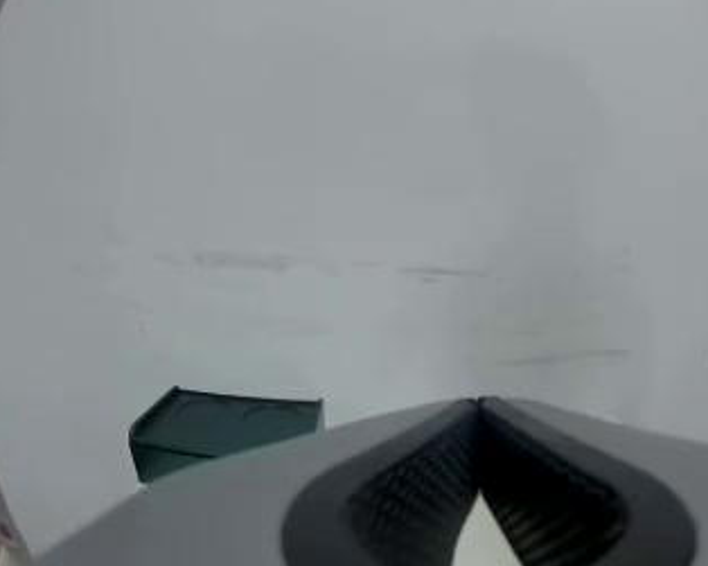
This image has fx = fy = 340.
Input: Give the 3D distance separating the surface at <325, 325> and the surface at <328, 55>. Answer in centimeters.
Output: 40.7
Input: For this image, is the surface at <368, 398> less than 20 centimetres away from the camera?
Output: nope
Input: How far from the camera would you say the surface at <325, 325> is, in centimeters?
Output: 52.2
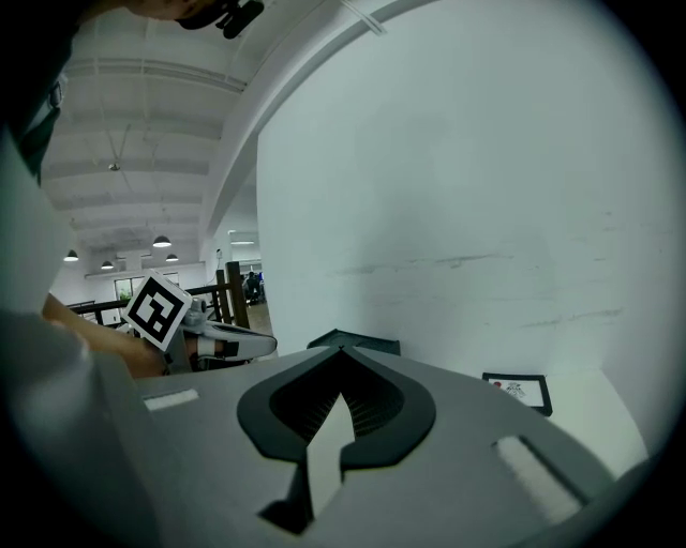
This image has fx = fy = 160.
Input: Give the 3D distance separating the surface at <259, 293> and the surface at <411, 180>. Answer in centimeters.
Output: 578.5
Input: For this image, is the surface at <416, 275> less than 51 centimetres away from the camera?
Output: yep
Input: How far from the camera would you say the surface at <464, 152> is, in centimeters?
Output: 25.6
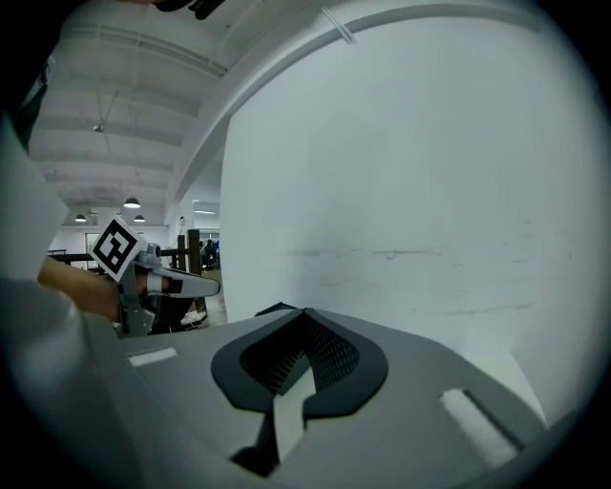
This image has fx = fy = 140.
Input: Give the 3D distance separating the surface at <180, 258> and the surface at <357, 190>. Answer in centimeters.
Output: 308.5
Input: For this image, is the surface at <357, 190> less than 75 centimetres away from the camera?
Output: yep
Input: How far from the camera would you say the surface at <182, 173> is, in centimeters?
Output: 185.4
